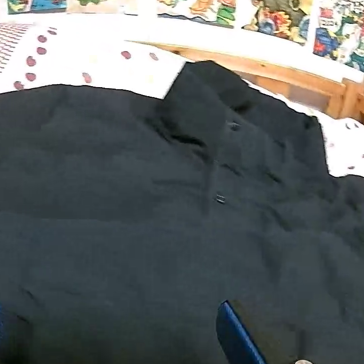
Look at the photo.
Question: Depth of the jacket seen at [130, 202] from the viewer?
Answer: 25.7 centimetres.

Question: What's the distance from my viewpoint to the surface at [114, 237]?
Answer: 21.6 centimetres.

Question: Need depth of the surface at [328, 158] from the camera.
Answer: 44.1 centimetres.

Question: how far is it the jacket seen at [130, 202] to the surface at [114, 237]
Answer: 4.7 centimetres.

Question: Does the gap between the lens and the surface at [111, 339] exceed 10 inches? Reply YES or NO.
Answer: NO.

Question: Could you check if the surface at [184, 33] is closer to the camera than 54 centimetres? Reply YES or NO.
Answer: NO.

